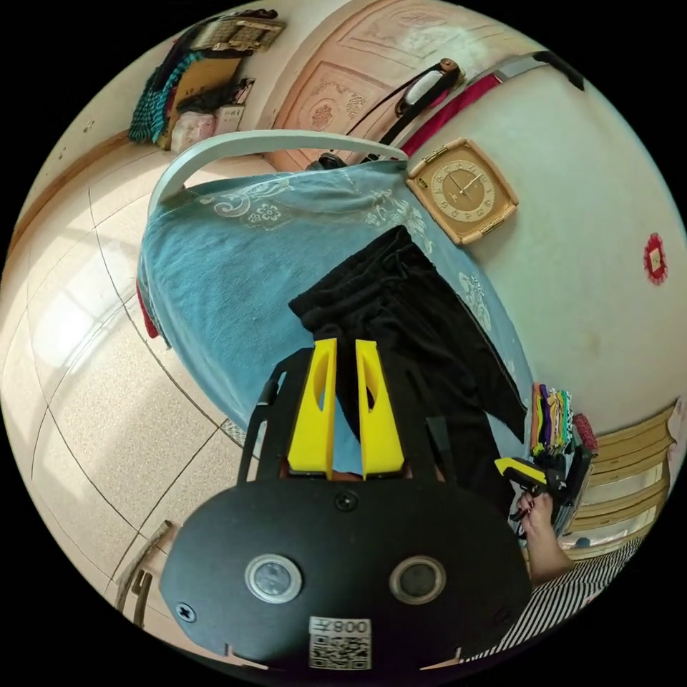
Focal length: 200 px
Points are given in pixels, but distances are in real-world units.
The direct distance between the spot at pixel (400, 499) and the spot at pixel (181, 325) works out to 21.2cm.
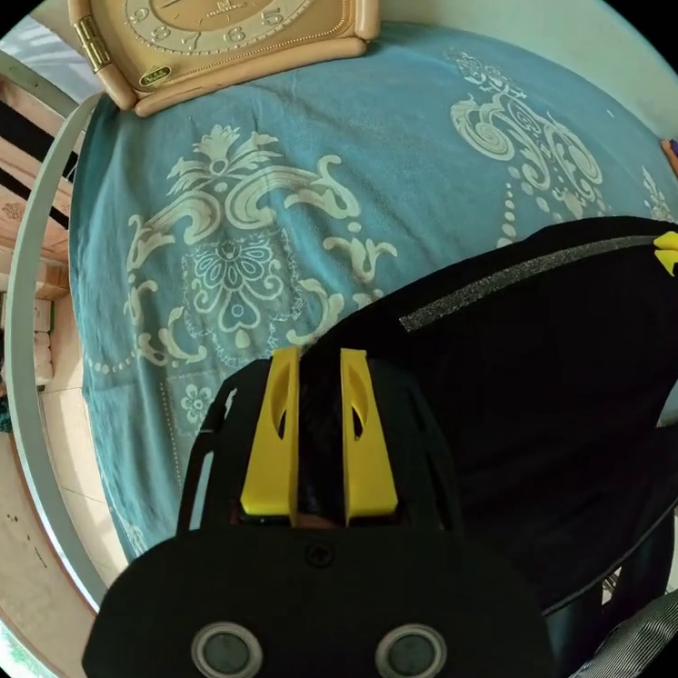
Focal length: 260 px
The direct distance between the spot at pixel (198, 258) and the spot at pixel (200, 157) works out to 10.9cm.
